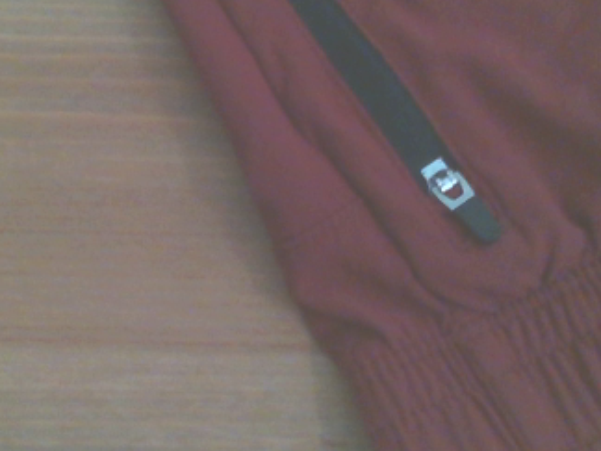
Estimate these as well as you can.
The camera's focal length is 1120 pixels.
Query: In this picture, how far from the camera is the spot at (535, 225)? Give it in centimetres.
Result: approximately 22.9 cm
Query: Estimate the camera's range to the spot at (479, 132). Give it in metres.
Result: approximately 0.232 m
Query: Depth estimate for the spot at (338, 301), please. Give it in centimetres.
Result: approximately 23.0 cm
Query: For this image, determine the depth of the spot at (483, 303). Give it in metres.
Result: approximately 0.227 m
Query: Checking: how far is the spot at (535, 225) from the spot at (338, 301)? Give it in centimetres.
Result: approximately 4.2 cm
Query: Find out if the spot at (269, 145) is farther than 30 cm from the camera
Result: no
